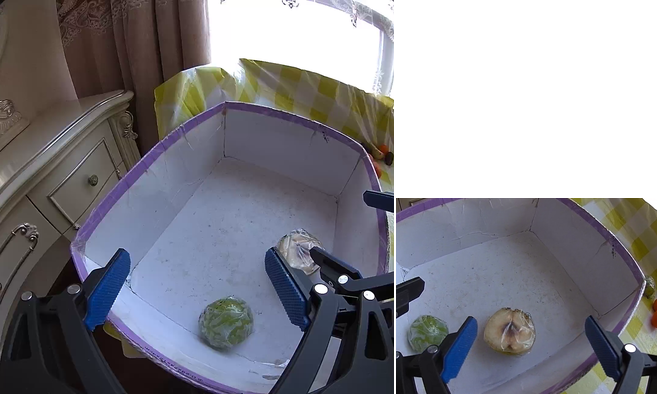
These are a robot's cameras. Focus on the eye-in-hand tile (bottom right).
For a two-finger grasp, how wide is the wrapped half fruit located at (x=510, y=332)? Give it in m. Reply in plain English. The breadth of the wrapped half fruit located at (x=510, y=332) is about 0.063 m.
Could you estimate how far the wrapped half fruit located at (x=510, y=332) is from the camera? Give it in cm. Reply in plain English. Seen from the camera, the wrapped half fruit located at (x=510, y=332) lies at a depth of 17.2 cm.
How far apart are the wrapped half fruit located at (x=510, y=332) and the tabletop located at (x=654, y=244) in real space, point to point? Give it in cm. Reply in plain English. The distance separating the wrapped half fruit located at (x=510, y=332) and the tabletop located at (x=654, y=244) is roughly 44.9 cm.
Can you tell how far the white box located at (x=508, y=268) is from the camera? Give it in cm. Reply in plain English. The distance between the lens and the white box located at (x=508, y=268) is 26.3 cm.
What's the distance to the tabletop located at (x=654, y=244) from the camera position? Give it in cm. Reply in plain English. From the viewpoint of this photo, the tabletop located at (x=654, y=244) is 32.6 cm away.
